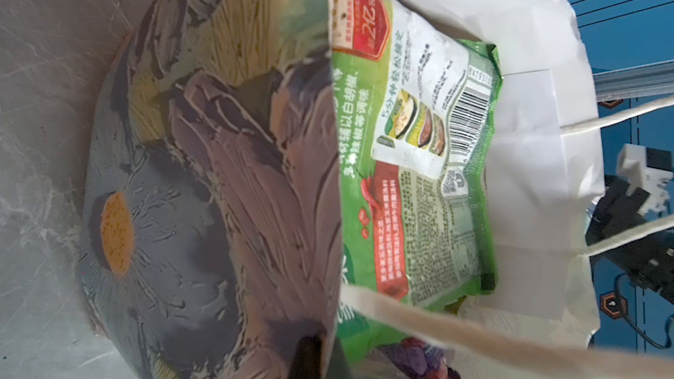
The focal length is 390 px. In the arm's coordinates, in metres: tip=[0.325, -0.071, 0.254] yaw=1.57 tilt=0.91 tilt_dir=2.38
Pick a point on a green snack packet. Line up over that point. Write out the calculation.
Green snack packet: pixel (416, 158)
Where the gripper would land: (100, 252)
Gap right in the image ≈ 0.077 m
Gap up in the image ≈ 0.053 m
Image right, in the arm's axes = (cos(yaw), sin(yaw)) = (cos(1.57), sin(1.57)) = (0.001, 1.000)
Image up, in the arm's axes = (-sin(yaw), cos(yaw)) = (-1.000, 0.001)
Move = gap right × image right + gap up × image up = 0.077 × (0.001, 1.000) + 0.053 × (-1.000, 0.001) = (-0.053, 0.077) m
Target = tip + move = (0.325, -0.071) + (-0.053, 0.077) = (0.272, 0.006) m
Distance to move = √((-0.053)² + 0.077²) = 0.093 m
Lined up before moving (within 0.02 m)? 0.093 ≥ 0.02, so no
